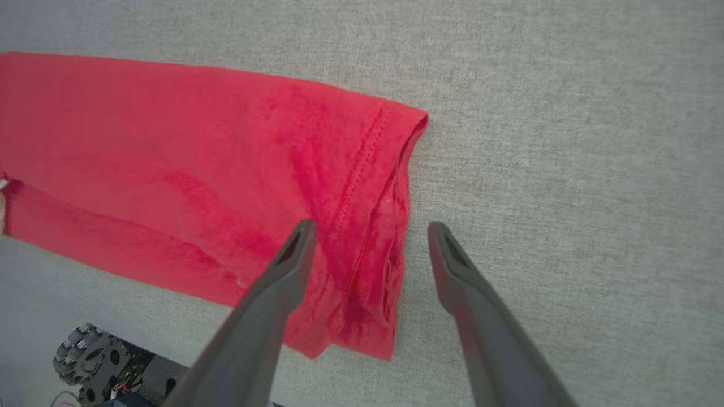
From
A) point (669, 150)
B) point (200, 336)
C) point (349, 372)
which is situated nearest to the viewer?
point (669, 150)

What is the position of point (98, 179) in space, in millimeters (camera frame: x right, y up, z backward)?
(-170, 16, -174)

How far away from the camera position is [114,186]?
0.564 ft

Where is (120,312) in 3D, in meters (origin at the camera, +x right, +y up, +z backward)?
(-0.173, -0.078, -0.194)

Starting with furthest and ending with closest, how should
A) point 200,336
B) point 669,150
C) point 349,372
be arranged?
point 200,336
point 349,372
point 669,150

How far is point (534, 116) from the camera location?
4.71 inches

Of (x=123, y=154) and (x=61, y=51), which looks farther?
(x=61, y=51)

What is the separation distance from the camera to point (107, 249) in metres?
0.181

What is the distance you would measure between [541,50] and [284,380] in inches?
8.59

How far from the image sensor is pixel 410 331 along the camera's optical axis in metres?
0.138

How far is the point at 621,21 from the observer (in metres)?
0.112

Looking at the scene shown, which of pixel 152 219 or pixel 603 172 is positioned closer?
pixel 603 172

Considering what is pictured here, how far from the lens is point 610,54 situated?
0.370 ft

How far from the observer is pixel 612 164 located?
11.3cm

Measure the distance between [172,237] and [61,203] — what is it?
0.100m

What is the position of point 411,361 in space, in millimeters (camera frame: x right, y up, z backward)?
(26, -80, -140)

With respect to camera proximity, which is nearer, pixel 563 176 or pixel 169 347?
pixel 563 176

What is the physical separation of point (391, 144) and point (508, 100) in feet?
0.188

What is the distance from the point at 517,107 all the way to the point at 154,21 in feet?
0.719

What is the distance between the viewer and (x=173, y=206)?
0.529 ft

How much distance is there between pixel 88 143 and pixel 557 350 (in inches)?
11.47

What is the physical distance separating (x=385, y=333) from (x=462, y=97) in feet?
0.387

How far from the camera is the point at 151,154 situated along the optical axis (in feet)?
0.521
